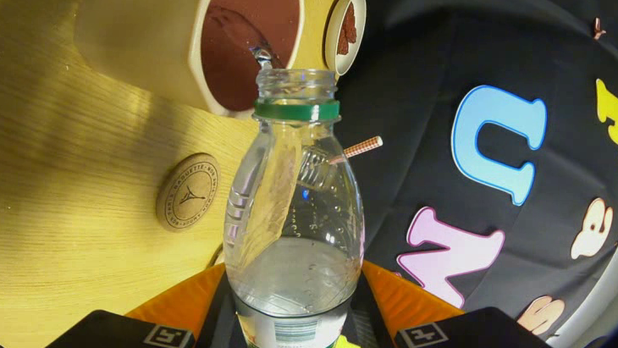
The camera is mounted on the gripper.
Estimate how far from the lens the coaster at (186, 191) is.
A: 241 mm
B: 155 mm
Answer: A: 241 mm
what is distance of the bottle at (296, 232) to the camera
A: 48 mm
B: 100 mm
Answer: B: 100 mm
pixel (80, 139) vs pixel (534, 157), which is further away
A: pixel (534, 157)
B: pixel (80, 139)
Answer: A: pixel (534, 157)
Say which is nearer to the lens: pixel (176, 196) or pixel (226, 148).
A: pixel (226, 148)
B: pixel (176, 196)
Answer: B: pixel (176, 196)
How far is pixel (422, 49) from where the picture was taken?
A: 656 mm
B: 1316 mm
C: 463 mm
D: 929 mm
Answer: A: 656 mm
